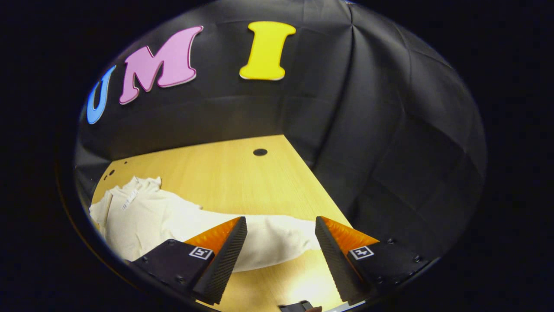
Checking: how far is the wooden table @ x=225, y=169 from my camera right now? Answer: 429 mm
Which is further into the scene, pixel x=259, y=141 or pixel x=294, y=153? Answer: Pixel x=259, y=141
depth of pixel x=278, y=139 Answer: 624 mm
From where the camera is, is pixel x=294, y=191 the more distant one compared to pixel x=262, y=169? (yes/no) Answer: No
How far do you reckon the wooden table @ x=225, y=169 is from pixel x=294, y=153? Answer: 261 mm
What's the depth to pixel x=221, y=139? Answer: 590 mm
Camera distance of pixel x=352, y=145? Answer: 534 mm
